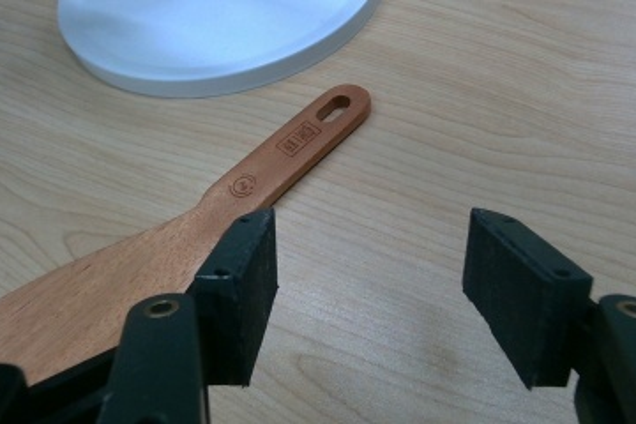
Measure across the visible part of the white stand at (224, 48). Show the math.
Real size: about 15.3 cm
Edge pixels: (71, 48), (338, 48)
Size in the image = 338 - 71 = 267 px
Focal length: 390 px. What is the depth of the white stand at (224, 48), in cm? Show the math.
Distance from the camera = focal length * real size / size in the image = 390 * 15.3 / 267 = 22.3 cm
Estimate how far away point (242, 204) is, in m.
0.159
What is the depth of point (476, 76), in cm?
19.7
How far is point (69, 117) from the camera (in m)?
0.204
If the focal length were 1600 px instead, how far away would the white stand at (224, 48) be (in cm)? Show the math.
Distance from the camera = focal length * real size / size in the image = 1600 * 15.3 / 267 = 91.7 cm
